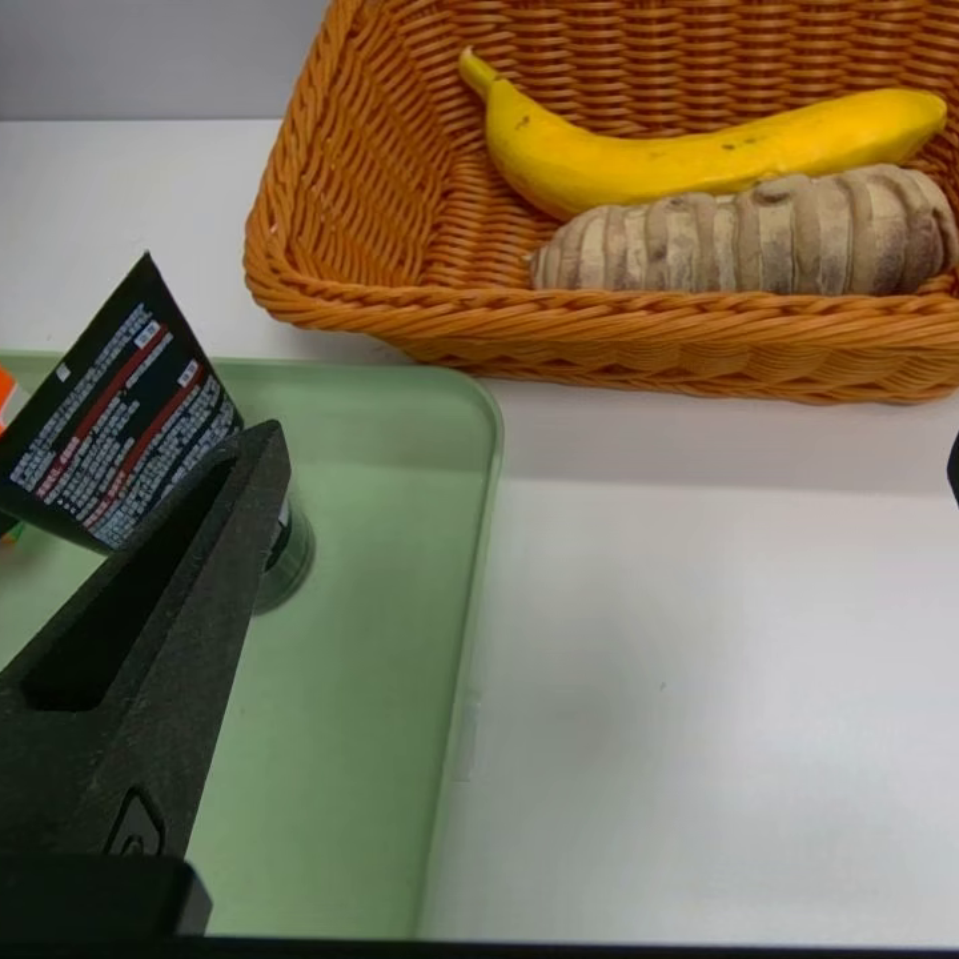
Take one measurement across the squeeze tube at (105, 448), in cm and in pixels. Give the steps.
True size ≈ 6.8 cm
Endpoints: (41, 528), (195, 337)
Size in pixels = √((195 − 41)² + (528 − 337)²) = 245 px
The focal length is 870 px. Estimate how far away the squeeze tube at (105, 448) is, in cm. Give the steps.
Depth = focal length × true size ÷ size in pixels = 870 × 6.8 ÷ 245 = 24.1 cm
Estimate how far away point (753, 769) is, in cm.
28.5
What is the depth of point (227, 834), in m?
0.287
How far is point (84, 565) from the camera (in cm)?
34.2
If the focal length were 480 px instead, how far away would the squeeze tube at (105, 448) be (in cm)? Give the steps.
Depth = focal length × true size ÷ size in pixels = 480 × 6.8 ÷ 245 = 13.3 cm
